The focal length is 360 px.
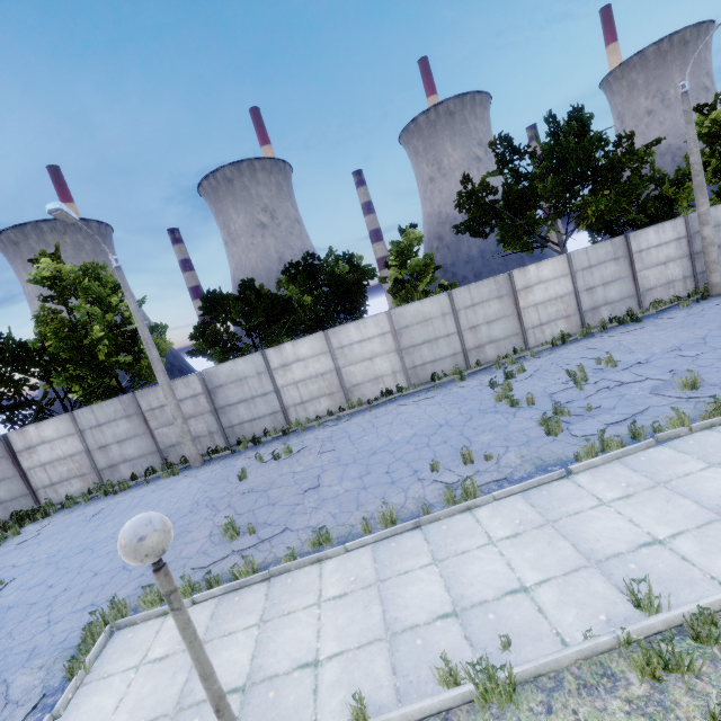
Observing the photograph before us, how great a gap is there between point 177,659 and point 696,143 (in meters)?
23.5

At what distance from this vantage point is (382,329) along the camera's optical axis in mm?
16266

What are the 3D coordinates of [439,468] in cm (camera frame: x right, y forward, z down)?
(193, 877, 262)

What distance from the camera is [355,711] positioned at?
12.5 feet

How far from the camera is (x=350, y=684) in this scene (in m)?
4.43

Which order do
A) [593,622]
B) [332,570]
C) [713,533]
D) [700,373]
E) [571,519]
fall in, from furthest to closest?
1. [700,373]
2. [332,570]
3. [571,519]
4. [713,533]
5. [593,622]

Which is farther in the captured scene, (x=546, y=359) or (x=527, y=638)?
(x=546, y=359)

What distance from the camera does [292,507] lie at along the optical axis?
9.21 metres

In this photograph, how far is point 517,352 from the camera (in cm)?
1673

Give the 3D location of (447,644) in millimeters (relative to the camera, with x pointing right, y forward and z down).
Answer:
(1098, 4535, 3579)

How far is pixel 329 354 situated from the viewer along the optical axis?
1622 cm

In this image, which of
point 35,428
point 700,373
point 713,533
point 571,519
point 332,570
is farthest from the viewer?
point 35,428

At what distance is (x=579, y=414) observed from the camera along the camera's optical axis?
9.23 m

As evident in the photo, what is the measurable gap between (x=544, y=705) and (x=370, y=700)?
189 centimetres

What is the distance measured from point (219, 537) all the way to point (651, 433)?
32.8 ft

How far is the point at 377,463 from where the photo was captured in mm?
10148

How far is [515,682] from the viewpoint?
387 centimetres

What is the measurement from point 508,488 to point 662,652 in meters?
3.50

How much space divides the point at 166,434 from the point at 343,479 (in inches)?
401

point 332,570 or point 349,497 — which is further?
point 349,497

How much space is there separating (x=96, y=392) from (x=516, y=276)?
20.4m

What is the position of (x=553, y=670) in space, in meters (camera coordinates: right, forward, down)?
(2.08, 3.89, 3.35)

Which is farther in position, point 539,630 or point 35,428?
point 35,428
